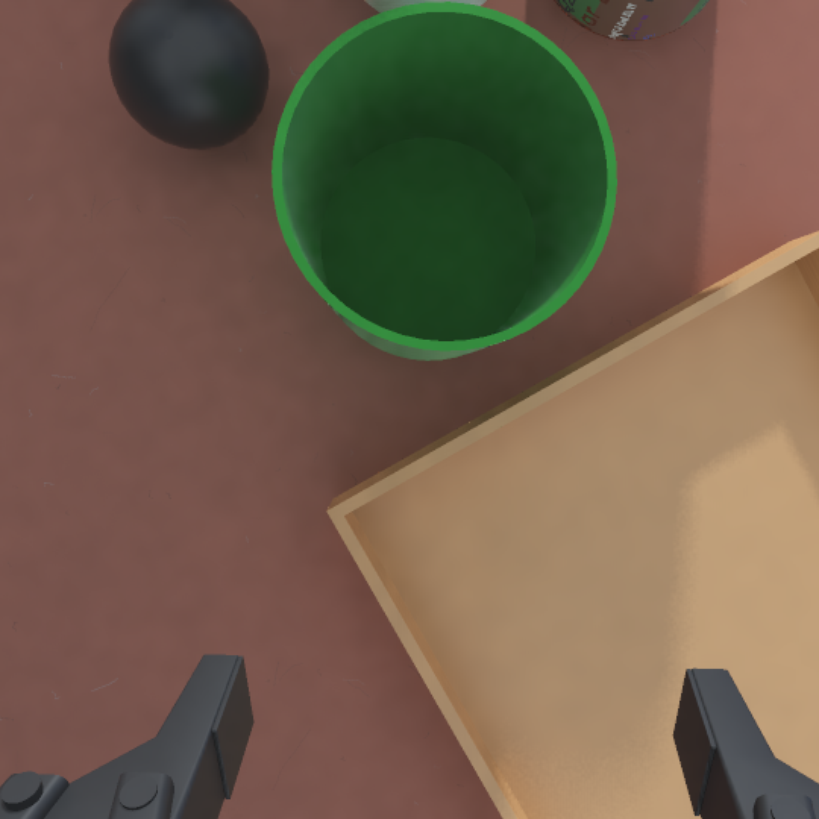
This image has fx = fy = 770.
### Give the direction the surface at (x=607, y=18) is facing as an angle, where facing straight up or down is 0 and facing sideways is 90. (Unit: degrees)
90

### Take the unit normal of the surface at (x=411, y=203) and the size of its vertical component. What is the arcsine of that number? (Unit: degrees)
90

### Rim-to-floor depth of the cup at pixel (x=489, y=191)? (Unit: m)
0.097

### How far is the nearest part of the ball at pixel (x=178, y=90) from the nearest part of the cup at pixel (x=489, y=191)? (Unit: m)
0.030

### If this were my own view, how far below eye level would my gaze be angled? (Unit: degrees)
88

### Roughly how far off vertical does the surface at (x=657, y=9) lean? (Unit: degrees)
0

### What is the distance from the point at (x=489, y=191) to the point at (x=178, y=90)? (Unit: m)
0.114

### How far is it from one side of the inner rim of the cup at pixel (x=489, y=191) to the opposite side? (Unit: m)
0.083

